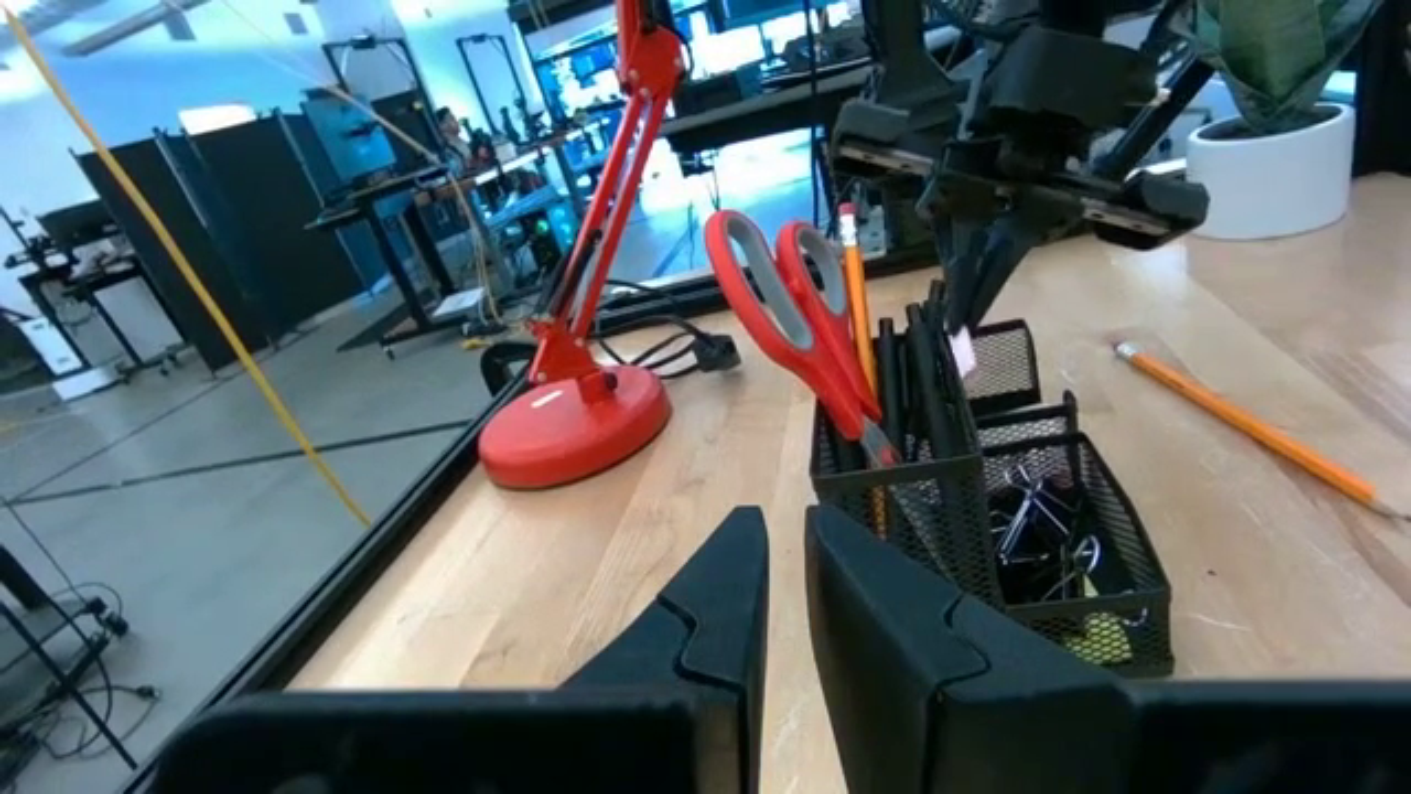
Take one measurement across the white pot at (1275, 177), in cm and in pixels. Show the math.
True size ~ 7.1 cm
Edge pixels: (1268, 137), (1284, 235)
Size in the image = sqrt((1284 - 1268)**2 + (235 - 137)**2) = 99 px
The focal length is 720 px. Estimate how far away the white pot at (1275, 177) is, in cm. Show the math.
Depth = focal length * true size / size in the image = 720 * 7.1 / 99 = 51.6 cm
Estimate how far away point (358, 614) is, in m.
0.417
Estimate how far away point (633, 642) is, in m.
0.064
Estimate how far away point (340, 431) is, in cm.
330.0
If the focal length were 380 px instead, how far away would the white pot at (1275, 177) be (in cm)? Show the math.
Depth = focal length * true size / size in the image = 380 * 7.1 / 99 = 27.3 cm
